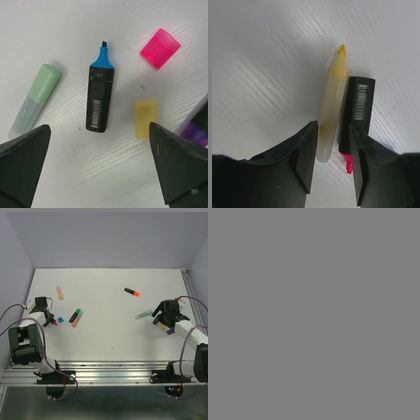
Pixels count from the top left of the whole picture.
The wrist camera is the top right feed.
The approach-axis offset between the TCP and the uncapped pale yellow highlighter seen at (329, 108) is 1.2 cm.
